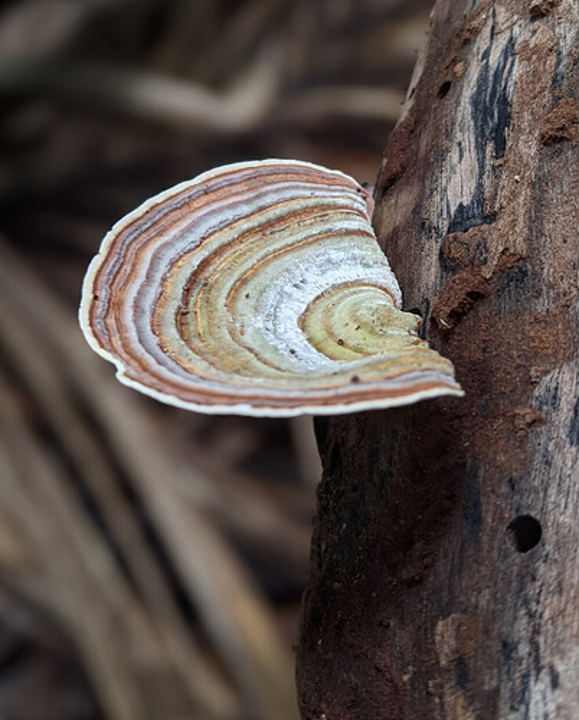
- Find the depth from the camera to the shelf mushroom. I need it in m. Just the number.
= 0.199
